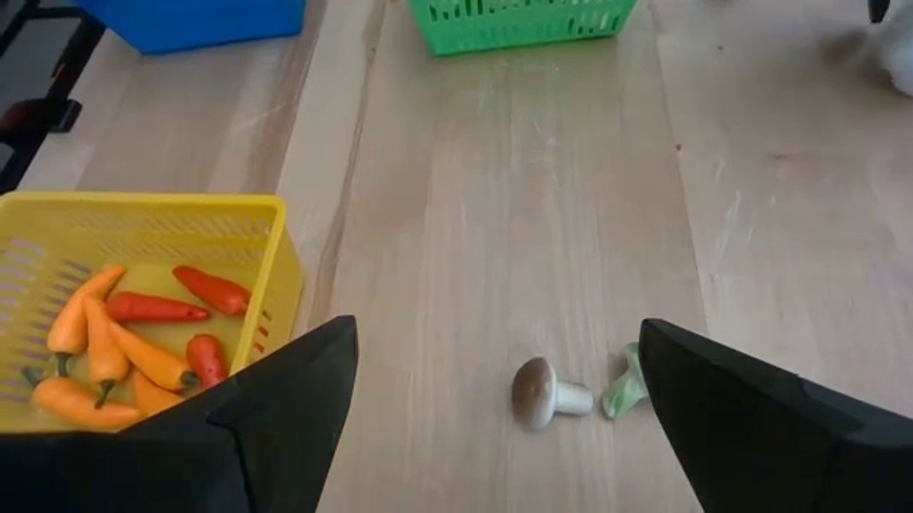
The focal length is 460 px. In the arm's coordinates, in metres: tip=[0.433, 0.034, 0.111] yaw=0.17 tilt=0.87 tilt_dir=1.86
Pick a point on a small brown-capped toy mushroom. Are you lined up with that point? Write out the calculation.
Small brown-capped toy mushroom: pixel (547, 394)
Going straight down, the gripper lands at: (515, 414)
Error right in the image ≈ 0.013 m
Error up in the image ≈ 0.006 m
Image right, in the arm's axes = (cos(yaw), sin(yaw)) = (cos(0.17), sin(0.17)) = (0.986, 0.169)
Image up, in the arm's axes = (-sin(yaw), cos(yaw)) = (-0.169, 0.986)
Move = error right × image right + error up × image up = 0.013 × (0.986, 0.169) + 0.006 × (-0.169, 0.986) = (0.012, 0.008) m
New position = tip + move = (0.433, 0.034) + (0.012, 0.008) = (0.445, 0.042) m
Distance to move = √(0.012² + 0.008²) = 0.014 m
Lined up (within 0.02 m)? 0.014 < 0.02, so yes
